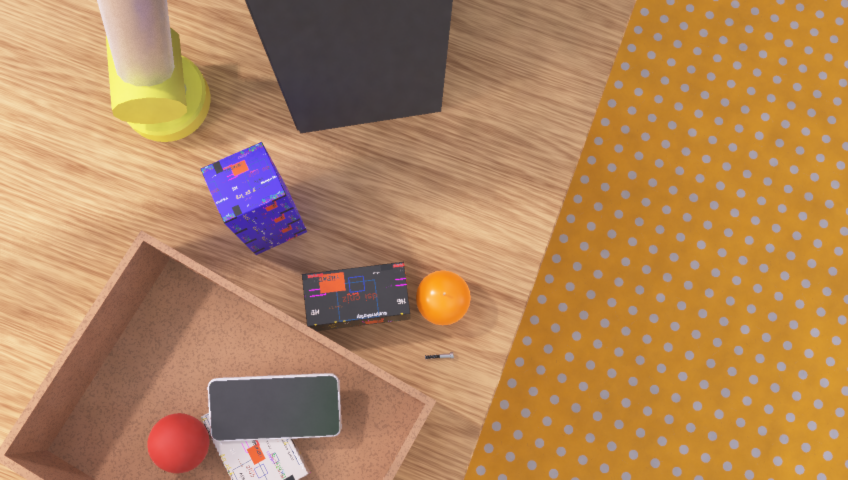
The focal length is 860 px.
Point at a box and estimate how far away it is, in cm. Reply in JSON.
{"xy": [356, 296], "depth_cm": 104.8}
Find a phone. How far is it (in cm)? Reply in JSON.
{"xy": [274, 407], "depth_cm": 104.5}
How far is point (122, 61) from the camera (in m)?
0.967
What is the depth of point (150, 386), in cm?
108.8
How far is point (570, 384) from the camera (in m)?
1.745
